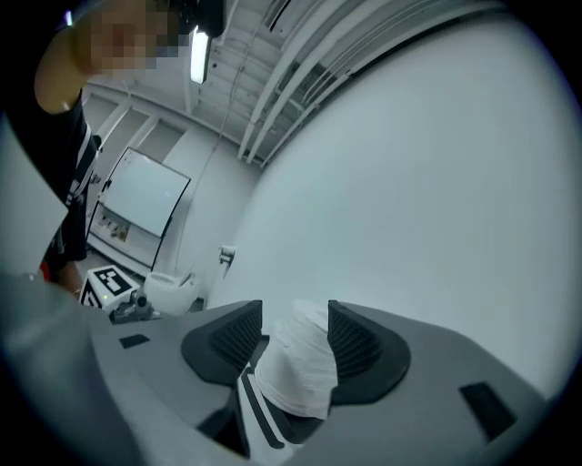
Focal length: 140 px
Operator: Please give distance of pixel <346, 187> from pixel <203, 166>. (in centimetres) No need to be exact.
Robot: 216
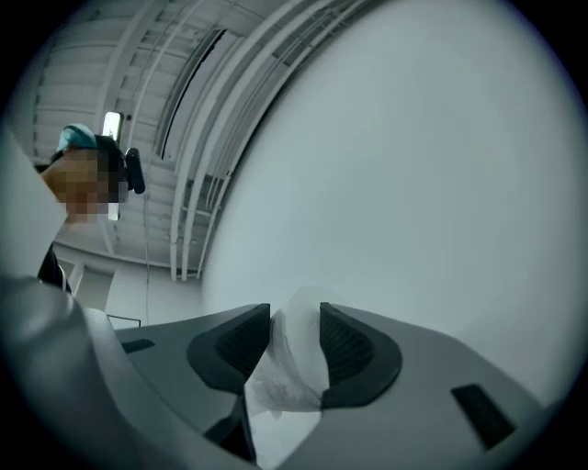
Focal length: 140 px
Operator: Please give distance of pixel <204, 250> from pixel <220, 228>. (in centimetres) No need to be exact.
Robot: 57
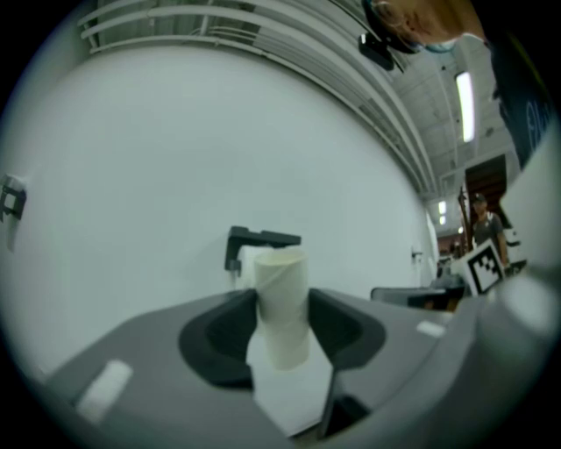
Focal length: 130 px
Operator: Please give distance of pixel <169, 278> from pixel <166, 164>. (in centimetres) No need to be exact.
Robot: 30
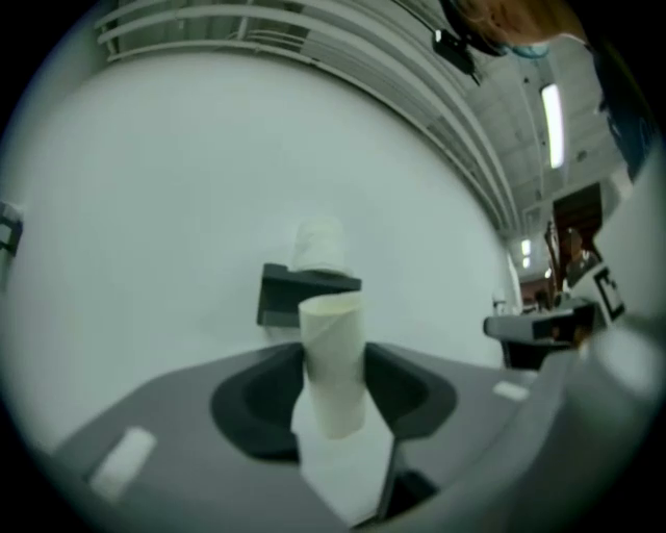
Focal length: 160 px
Operator: Please give distance of the cardboard tube seen at <333, 358> from pixel <351, 334>. (in centimetres) No need to be exact.
Robot: 2
